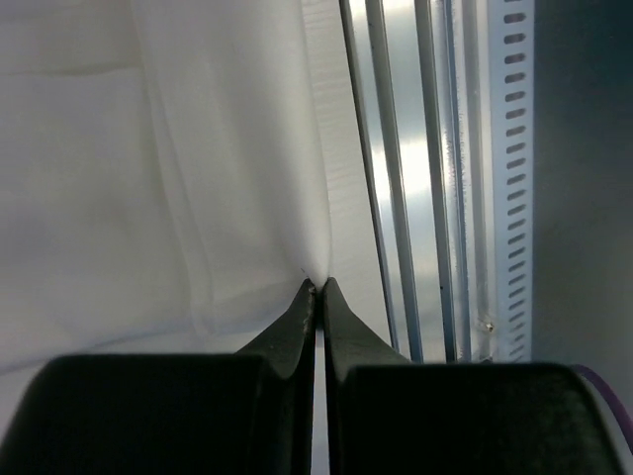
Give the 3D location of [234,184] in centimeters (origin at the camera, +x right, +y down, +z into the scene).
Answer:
(-3.9, -2.4, 17.3)

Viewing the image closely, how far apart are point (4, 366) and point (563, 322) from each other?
15.23 inches

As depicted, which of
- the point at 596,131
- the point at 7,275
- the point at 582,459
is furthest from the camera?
the point at 596,131

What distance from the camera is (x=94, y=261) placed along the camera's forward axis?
164 mm

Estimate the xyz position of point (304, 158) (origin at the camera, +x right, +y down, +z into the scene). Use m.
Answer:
(-0.008, -0.036, 0.175)

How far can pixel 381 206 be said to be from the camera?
0.223 m

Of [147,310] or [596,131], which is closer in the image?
[147,310]

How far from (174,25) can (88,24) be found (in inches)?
1.19

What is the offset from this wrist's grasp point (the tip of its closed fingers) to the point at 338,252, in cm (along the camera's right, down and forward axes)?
(1.1, -1.1, 7.0)

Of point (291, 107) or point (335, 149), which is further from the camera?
point (335, 149)

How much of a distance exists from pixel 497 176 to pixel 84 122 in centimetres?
23.3

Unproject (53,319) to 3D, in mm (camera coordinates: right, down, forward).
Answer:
(-114, 34, 162)

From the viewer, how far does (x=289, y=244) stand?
7.24 inches

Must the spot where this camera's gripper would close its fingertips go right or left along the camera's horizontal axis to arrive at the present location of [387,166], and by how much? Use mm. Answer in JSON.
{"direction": "right", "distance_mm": 38}

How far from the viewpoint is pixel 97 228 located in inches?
6.34

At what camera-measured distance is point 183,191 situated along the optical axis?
0.169m

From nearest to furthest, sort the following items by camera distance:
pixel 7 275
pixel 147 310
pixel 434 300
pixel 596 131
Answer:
pixel 7 275 → pixel 147 310 → pixel 434 300 → pixel 596 131

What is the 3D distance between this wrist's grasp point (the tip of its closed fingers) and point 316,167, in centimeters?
6.1

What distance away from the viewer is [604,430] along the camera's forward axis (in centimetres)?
3.0

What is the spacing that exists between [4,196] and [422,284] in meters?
0.220

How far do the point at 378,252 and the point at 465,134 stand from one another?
9.0 cm

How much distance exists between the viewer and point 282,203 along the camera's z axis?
0.583 feet

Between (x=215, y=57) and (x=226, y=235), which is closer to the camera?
(x=215, y=57)

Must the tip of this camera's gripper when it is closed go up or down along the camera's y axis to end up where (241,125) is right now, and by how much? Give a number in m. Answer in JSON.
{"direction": "up", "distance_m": 0.068}

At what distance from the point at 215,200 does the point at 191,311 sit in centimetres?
5.6

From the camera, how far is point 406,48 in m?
0.204

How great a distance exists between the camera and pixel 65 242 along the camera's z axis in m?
0.157
